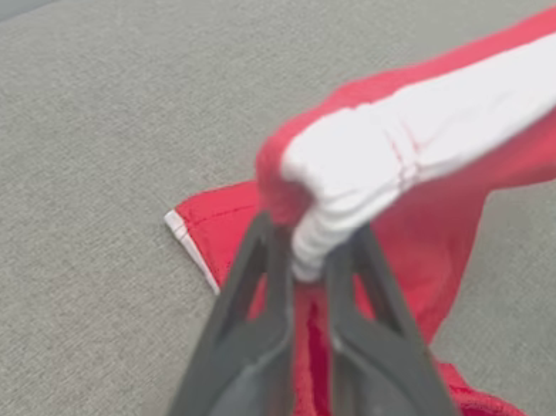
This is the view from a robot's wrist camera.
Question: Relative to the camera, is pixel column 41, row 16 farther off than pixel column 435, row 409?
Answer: yes

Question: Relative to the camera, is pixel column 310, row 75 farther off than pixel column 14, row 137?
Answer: yes

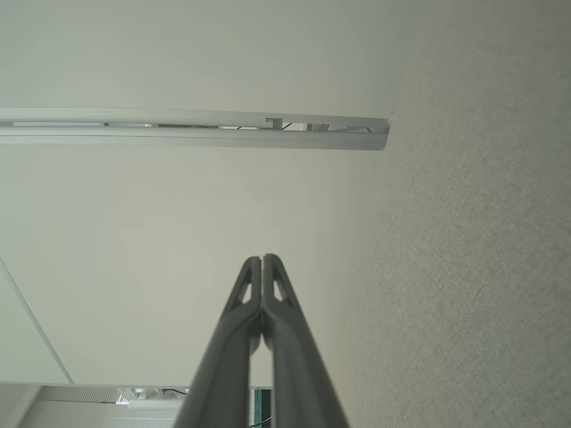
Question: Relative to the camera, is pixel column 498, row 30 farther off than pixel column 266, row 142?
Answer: no

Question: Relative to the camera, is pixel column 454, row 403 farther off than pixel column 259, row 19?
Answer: no

